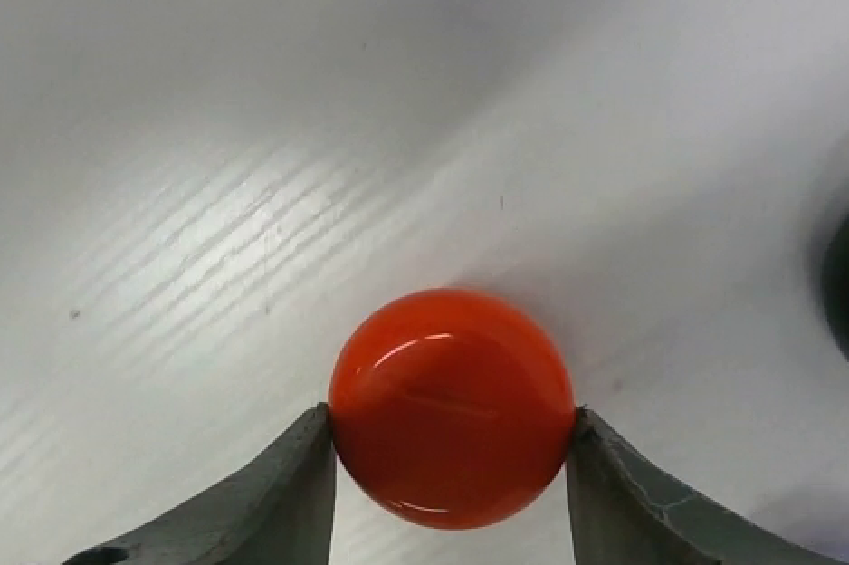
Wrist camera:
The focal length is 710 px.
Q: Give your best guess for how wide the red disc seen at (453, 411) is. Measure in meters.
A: 0.046 meters
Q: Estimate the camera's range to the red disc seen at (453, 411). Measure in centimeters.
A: 13.0 centimeters
